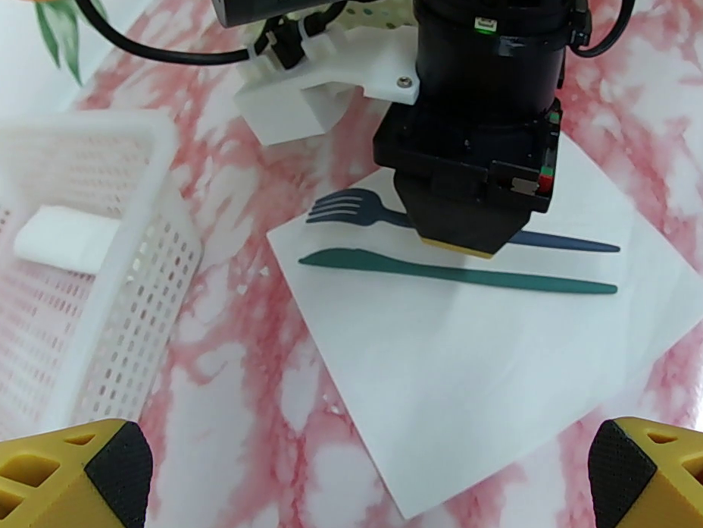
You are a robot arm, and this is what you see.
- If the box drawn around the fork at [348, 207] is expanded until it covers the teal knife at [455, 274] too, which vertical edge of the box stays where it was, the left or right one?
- left
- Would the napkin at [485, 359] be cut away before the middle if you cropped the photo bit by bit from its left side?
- no
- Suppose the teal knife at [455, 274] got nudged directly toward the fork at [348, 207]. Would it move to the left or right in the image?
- left
